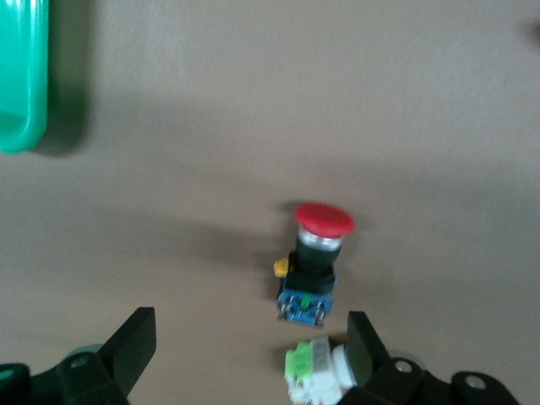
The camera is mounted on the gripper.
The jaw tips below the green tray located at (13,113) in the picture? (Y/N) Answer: Y.
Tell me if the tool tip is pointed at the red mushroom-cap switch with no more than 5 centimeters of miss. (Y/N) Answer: N
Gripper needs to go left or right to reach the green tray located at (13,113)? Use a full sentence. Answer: To center on the green tray, the arm must translate left.
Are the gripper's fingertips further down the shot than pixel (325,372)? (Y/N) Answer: N.
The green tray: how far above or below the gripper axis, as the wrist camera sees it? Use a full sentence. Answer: Relative to where the jaws point in the wrist view, the green tray is 11.9 centimeters up.
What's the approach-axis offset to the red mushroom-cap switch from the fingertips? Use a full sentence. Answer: Along the gripper's pointing direction, the red mushroom-cap switch lies ahead of the fingertips by 3.9 centimeters.
